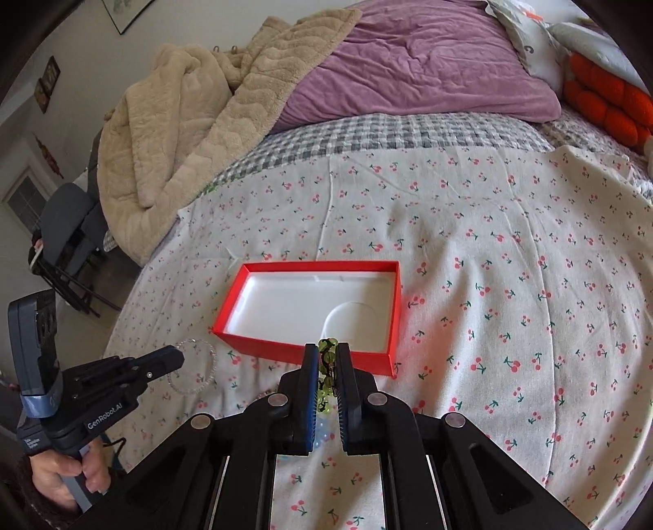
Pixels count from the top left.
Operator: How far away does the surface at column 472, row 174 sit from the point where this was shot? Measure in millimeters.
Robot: 299 mm
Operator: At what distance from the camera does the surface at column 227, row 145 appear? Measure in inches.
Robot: 21.2 in
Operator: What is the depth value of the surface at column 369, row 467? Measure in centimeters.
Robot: 16.3 cm
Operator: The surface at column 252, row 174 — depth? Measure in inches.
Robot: 17.4 in
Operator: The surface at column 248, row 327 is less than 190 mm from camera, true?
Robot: no
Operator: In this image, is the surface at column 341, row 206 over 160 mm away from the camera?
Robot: yes
